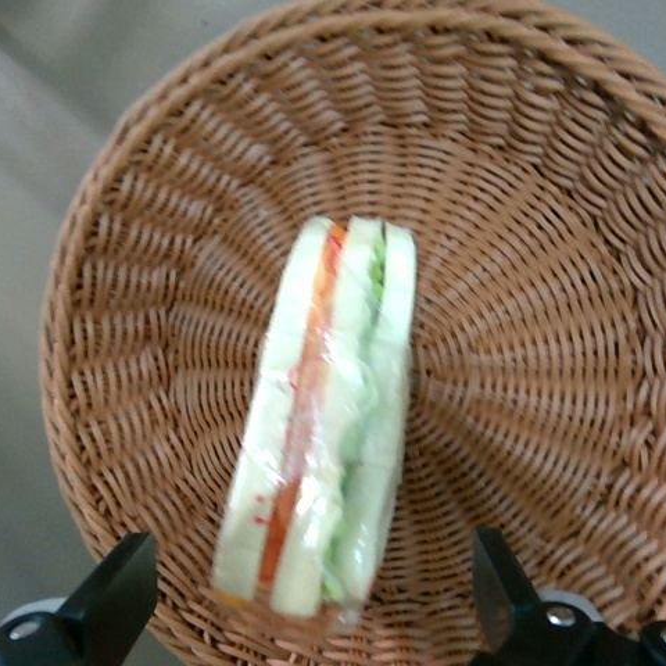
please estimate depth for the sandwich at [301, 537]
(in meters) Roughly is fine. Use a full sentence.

The camera is separated from the sandwich at [301, 537] by 0.15 m.

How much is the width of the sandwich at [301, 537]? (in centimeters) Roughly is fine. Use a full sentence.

Measured across, the sandwich at [301, 537] comes to 5 cm.

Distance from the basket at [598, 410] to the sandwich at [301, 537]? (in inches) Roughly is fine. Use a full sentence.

The sandwich at [301, 537] and the basket at [598, 410] are 6 in apart.

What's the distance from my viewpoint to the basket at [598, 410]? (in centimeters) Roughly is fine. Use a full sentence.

The basket at [598, 410] has a depth from the camera of 23 cm.

